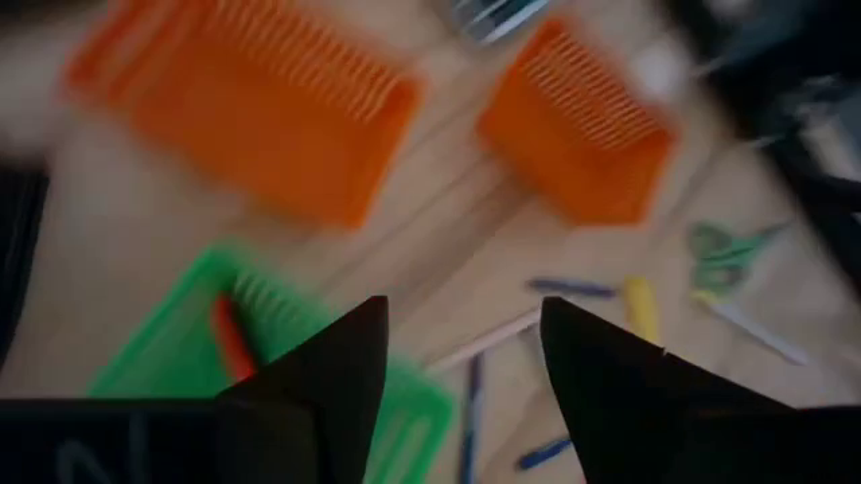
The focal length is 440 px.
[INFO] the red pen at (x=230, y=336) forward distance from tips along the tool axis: 0.110 metres.
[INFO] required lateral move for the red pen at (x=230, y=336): Left.
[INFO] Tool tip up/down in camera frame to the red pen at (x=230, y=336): Down.
